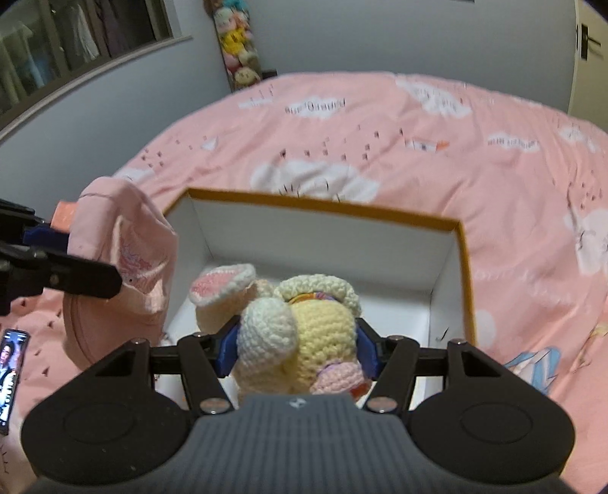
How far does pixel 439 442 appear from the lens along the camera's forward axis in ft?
0.139

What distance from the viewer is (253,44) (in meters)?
1.749

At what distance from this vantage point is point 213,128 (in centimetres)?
74.1

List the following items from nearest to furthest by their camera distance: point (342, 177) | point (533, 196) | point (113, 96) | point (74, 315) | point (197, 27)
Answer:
point (74, 315)
point (533, 196)
point (342, 177)
point (113, 96)
point (197, 27)

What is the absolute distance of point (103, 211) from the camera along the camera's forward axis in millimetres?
135

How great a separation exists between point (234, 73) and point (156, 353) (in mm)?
2355

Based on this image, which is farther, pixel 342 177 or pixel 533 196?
pixel 342 177

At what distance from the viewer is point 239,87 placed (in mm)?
1949

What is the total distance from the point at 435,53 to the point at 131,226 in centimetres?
205.7

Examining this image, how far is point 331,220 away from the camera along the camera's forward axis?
27.7 centimetres

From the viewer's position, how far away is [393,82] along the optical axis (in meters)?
0.707

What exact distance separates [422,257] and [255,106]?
2.499ft

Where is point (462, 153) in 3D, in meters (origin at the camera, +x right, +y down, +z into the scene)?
(0.335, -0.209, 0.487)

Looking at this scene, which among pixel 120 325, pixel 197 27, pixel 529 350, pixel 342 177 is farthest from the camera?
pixel 197 27

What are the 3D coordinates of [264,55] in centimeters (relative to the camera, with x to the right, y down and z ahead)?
(-27.3, -159.4, 185.2)

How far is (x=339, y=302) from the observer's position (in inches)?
5.77

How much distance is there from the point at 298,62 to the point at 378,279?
2.131 m

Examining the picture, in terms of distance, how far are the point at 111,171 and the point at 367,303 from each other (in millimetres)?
1588

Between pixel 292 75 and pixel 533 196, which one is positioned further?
pixel 292 75

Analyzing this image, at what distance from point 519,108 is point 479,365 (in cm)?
111.3

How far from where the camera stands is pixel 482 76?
131.1 cm

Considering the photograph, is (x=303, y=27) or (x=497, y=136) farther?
(x=303, y=27)

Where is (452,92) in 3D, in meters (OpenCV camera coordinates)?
(0.504, -0.536, 0.725)
